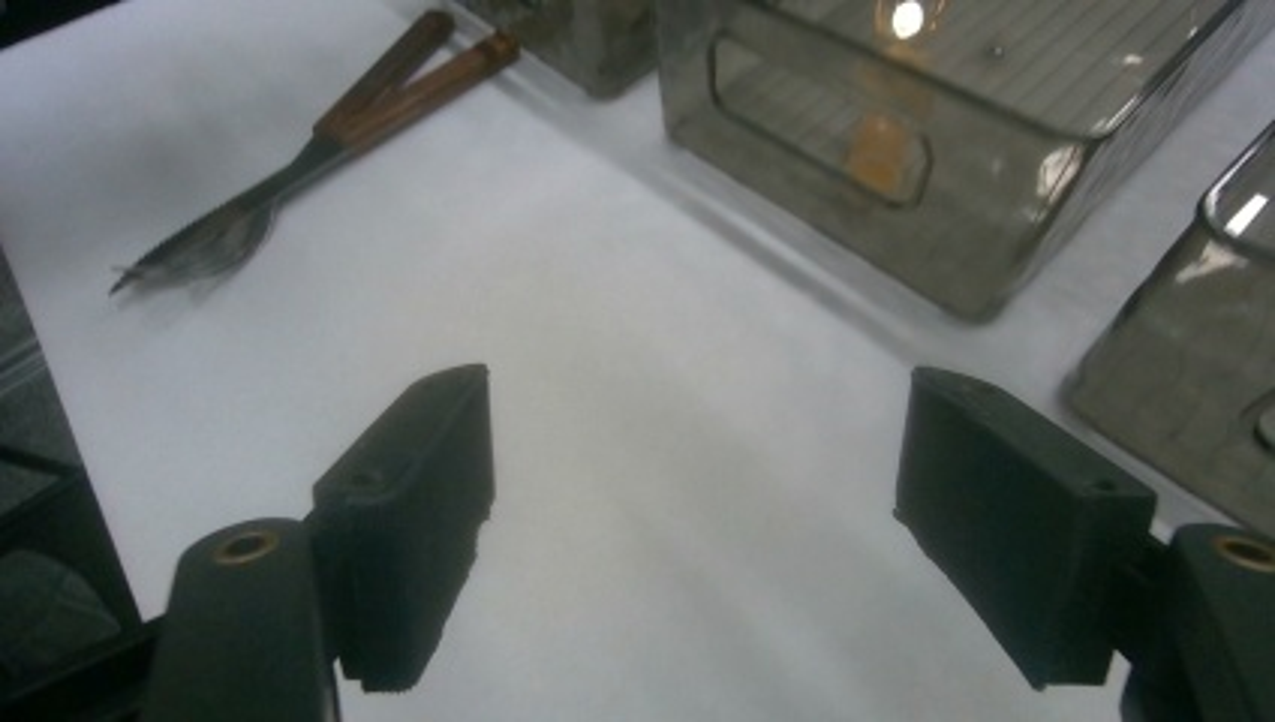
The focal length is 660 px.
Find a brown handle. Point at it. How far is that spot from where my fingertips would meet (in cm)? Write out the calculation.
Where the fingertips would meet: pixel (688, 399), depth: about 11.2 cm
Brown handle: pixel (404, 106), depth: about 29.6 cm
Forward = object depth - fingertip depth = 29.6 - 11.2 = 18.4 cm
Right of the fingertips: about -11.4 cm
Down from the fingertips: about -12.2 cm
Distance = sqrt(forward^2 + right^2 + down^2) = sqrt(18.4^2 + (-11.4)^2 + (-12.2)^2) = 24.8 cm
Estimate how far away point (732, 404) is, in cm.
20.9
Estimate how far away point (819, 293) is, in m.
0.227
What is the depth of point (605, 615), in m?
0.179
